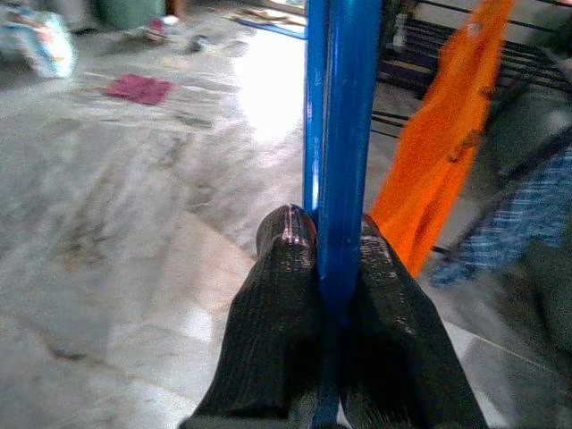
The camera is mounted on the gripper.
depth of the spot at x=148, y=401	0.752 m.
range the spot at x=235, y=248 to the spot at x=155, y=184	0.370 m.
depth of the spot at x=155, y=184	1.189 m.
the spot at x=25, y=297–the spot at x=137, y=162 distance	0.549 m.
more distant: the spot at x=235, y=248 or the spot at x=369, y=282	The spot at x=235, y=248.
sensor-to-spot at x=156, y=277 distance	0.941 m.
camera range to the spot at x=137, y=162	1.253 m.
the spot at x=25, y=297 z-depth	0.866 m.
